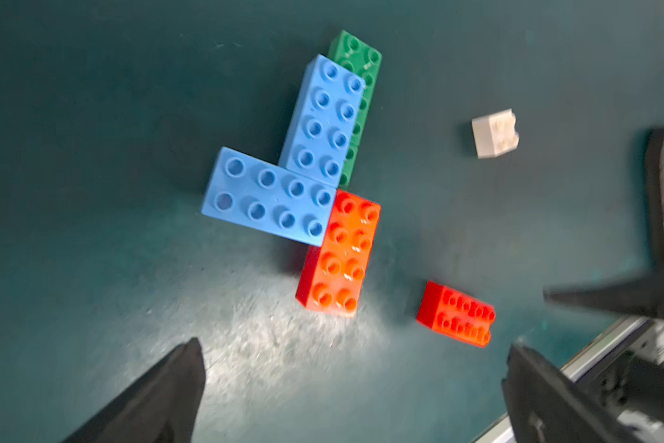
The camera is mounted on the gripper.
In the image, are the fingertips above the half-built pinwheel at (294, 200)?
no
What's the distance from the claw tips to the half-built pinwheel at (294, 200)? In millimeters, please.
approx 88 mm
